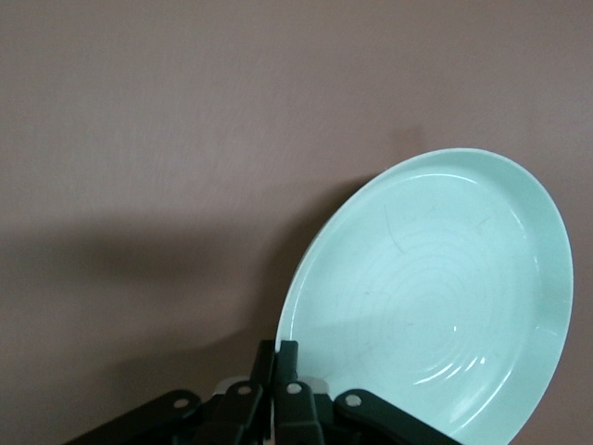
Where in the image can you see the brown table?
[185, 139]

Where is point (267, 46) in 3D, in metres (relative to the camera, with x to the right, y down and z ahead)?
(-0.016, -0.089, 0.177)

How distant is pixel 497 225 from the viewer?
7.25 inches

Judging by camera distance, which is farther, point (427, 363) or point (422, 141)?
point (422, 141)

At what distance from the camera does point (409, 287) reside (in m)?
0.174

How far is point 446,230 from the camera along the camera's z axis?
0.572ft

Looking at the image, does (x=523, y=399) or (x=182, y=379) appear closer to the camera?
(x=182, y=379)

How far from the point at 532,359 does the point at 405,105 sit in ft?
0.524

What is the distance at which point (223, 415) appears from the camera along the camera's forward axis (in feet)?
0.330

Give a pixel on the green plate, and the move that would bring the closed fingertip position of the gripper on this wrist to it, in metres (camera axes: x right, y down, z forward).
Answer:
(435, 297), offset (0.079, -0.027, 0.016)

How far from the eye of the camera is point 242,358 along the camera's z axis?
0.183 m

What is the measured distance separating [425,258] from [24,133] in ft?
0.608

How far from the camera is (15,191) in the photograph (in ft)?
0.484

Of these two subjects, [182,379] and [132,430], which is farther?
[182,379]

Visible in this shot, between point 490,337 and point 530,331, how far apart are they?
0.025m

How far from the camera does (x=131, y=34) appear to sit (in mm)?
158

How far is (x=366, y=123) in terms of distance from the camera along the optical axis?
0.197 m

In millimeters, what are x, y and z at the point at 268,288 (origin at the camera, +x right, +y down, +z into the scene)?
(-16, 32, 185)

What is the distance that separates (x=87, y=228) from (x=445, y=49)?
215mm
